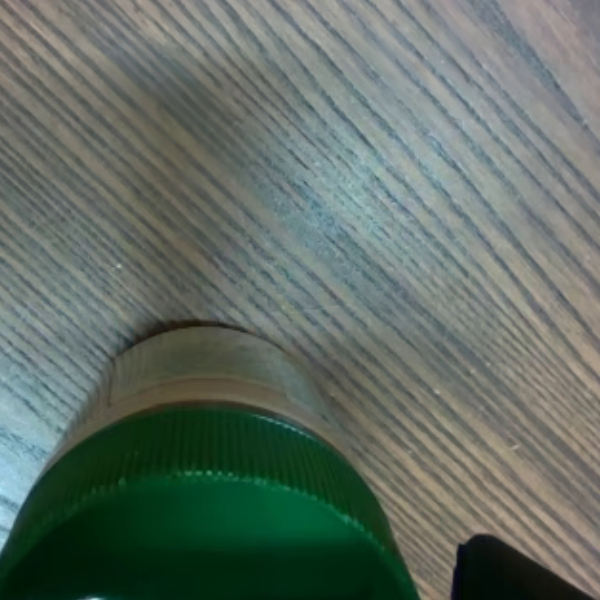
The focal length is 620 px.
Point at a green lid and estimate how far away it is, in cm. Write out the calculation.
Pixel: (201, 566)
Edge pixels: (6, 544), (394, 543)
Apparent size = sqrt((394 - 6)^2 + (544 - 543)^2) = 388 px
Physical size ≈ 5.4 cm
Depth = focal length * physical size / apparent size = 620 * 5.4 / 388 = 8.6 cm
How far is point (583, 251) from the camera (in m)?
0.159
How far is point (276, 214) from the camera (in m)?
0.155
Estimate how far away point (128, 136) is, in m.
0.150
